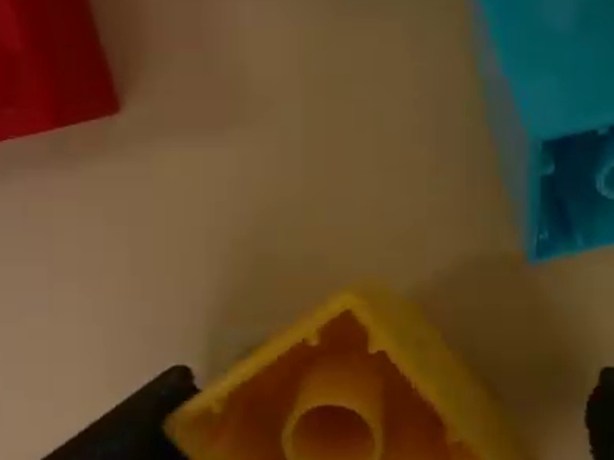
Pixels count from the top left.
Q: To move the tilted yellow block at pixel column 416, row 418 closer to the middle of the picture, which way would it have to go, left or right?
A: left
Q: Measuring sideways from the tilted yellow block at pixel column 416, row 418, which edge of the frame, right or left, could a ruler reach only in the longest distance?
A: left
